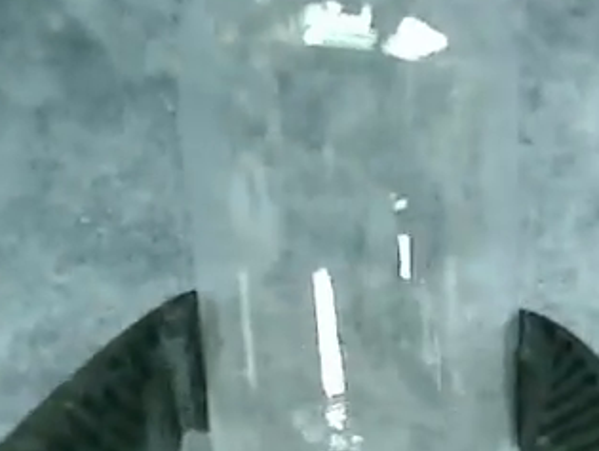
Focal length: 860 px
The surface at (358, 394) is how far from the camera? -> 13.1 cm
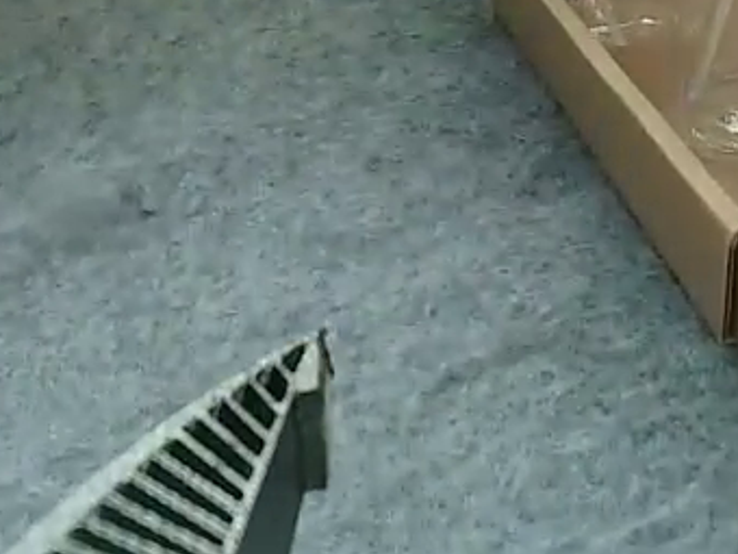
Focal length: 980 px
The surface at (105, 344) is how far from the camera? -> 27.2 cm
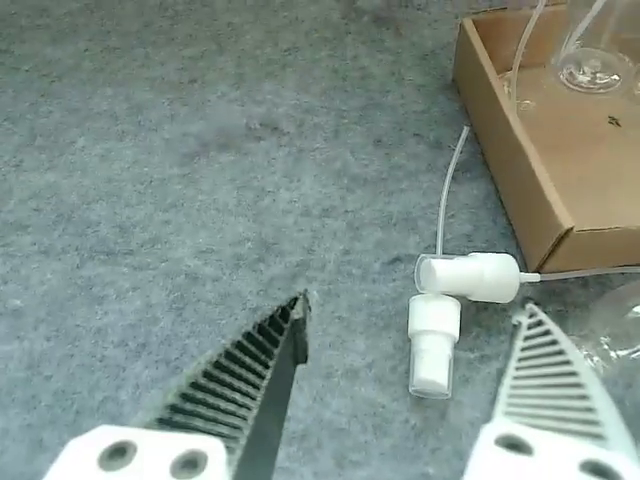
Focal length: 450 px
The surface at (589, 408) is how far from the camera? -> 8.2 cm
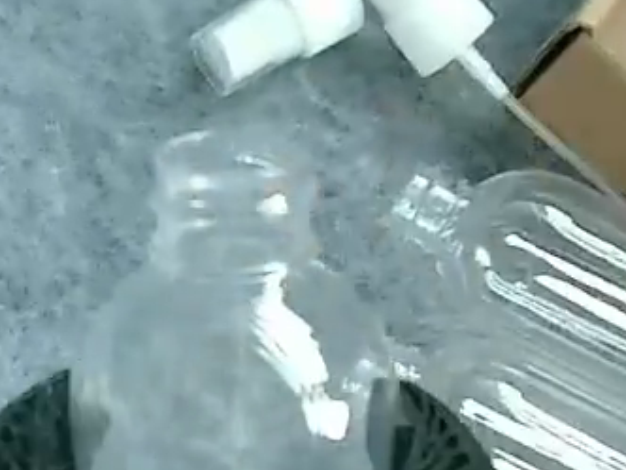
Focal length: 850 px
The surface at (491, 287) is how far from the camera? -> 22.3 cm
